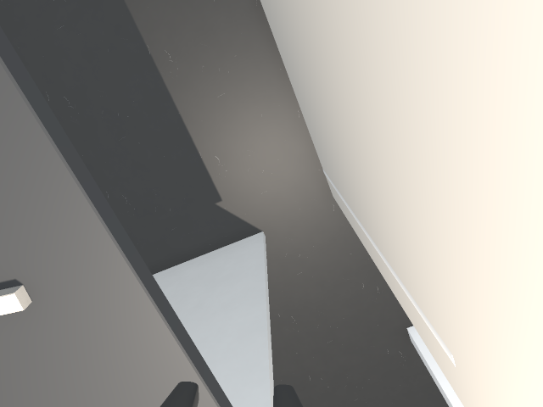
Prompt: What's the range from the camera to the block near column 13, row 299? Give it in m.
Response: 0.357 meters.

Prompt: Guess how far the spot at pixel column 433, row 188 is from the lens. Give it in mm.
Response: 256 millimeters.

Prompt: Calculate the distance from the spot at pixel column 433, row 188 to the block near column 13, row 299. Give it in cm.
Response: 39.8 centimeters.

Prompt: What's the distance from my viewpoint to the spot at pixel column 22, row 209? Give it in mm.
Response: 343 millimeters.

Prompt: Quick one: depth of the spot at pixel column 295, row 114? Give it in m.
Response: 1.120 meters.

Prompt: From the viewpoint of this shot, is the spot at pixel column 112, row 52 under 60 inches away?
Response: Yes.

